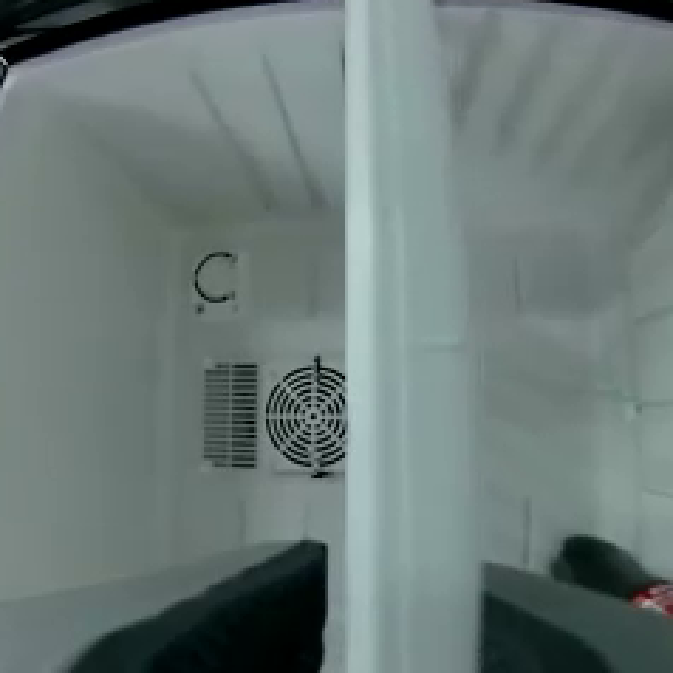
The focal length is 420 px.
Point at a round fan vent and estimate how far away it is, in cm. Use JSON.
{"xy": [309, 414], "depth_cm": 34.8}
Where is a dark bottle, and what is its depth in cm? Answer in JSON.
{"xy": [663, 595], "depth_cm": 18.2}
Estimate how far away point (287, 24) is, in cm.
17.6
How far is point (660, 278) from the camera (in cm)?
26.0
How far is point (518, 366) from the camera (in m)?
0.337
